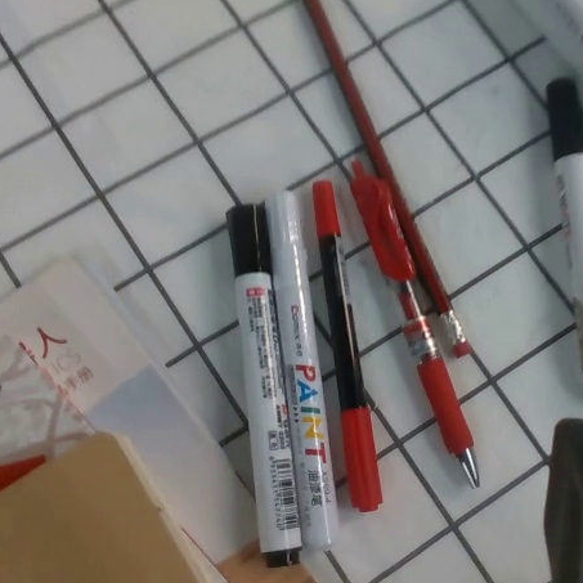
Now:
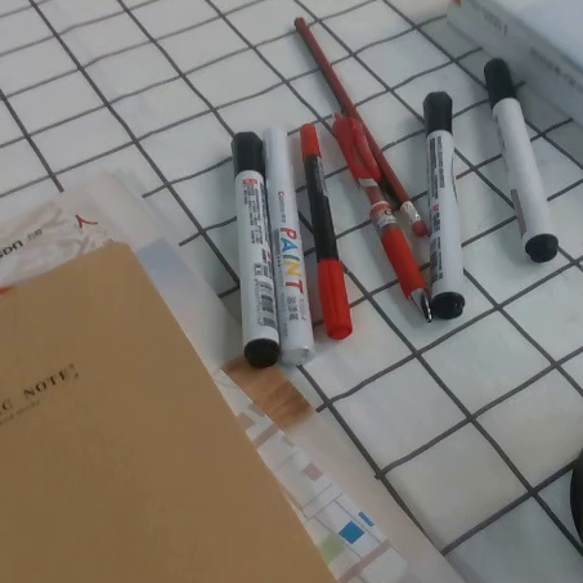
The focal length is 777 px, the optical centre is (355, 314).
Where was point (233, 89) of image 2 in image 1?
[222, 104]
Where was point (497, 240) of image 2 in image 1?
[551, 359]
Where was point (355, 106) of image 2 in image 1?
[380, 137]
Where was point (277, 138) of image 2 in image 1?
[285, 212]
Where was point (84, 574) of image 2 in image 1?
out of view
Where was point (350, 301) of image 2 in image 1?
[379, 453]
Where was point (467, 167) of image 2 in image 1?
[520, 246]
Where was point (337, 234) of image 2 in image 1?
[362, 351]
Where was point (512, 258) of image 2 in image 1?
[568, 388]
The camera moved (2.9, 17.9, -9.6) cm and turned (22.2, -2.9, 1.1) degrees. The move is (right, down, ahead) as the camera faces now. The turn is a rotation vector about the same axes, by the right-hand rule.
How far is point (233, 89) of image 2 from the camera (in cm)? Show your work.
In image 1: (222, 104)
Lens distortion: small
Corrected for the turn = (222, 104) rotated by (-22.2, 2.9, -1.1) degrees = (265, 413)
Shift in y = 413 - 89 = 324 px
Pixels from centre = 413 - 314 = 99 px
Depth = (focal length * move down - pixels from centre * move ahead) / shift = (777 * 17.9 - 99 * (-9.6)) / 324 = (13908.3 - (-950.4)) / 324 = 14858.7 / 324 = 45.9 cm
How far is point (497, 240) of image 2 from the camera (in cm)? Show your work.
In image 1: (551, 359)
Lens distortion: small
Corrected for the turn = (551, 359) rotated by (-22.2, 2.9, -1.1) degrees = (621, 683)
Shift in y = 683 - 240 = 443 px
Pixels from centre = 683 - 314 = 369 px
Depth = (focal length * move down - pixels from centre * move ahead) / shift = (777 * 17.9 - 369 * (-9.6)) / 443 = (13908.3 - (-3542.4)) / 443 = 17450.7 / 443 = 39.4 cm
